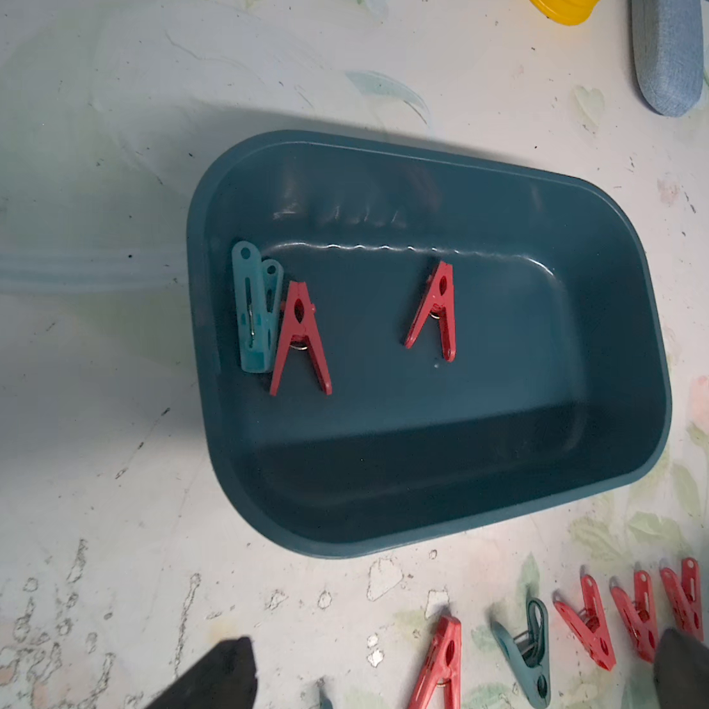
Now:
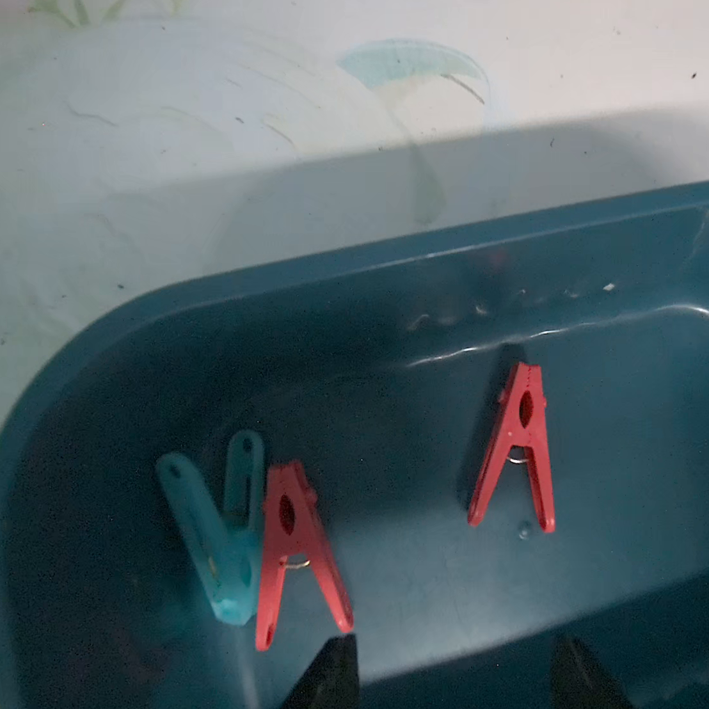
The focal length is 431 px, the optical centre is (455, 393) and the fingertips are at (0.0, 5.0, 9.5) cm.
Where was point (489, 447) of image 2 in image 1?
[420, 304]
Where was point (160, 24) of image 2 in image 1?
[236, 13]
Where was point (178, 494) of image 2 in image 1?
[242, 270]
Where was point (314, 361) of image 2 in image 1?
[321, 227]
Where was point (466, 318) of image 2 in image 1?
[410, 227]
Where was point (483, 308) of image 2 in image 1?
[420, 222]
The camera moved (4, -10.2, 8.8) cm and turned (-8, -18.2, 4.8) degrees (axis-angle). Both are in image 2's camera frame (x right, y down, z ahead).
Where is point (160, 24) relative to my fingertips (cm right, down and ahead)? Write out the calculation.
Match in image 1: (236, 13)
Lens distortion: small
Corrected for the turn = (236, 13) rotated by (8, 18.2, -4.8) degrees = (339, -37)
Disparity in x = 339 - 160 = 179 px
Pixels from centre = 339 - 455 = -116 px
Depth = (focal length × move right - pixels from centre × move ahead) / disparity = (431 × 4 - (-116) × 8.8) / 179 = (1724 - (-1020.8)) / 179 = 2744.8 / 179 = 15.3 cm
Right of the camera ≈ -10.5 cm
Down from the camera ≈ -12.3 cm
Offset = (right, down, depth) - fingertips = (-10.5, -12.3, 15.3) - (0.0, 5.0, 9.5) = (-10.5, -17.3, 5.8) cm
Between the fingers? no
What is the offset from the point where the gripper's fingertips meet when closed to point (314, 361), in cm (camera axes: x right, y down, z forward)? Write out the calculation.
Match in image 1: (321, 227)
Lens distortion: small, but non-square pixels can throw off triangulation
Estimated depth ≈ 14.2 cm
Right of the camera = (x - centre x) × depth / focal length = (314 - 455) × 14.2 / 431 = -4.6 cm
Down from the camera = (y - centre y) × depth / focal length = (361 - 393) × 14.2 / 431 = -1.1 cm
Offset = (right, down, depth) - fingertips = (-4.6, -1.1, 14.2) - (0.0, 5.0, 9.5) = (-4.6, -6.1, 4.7) cm
Between the fingers? no
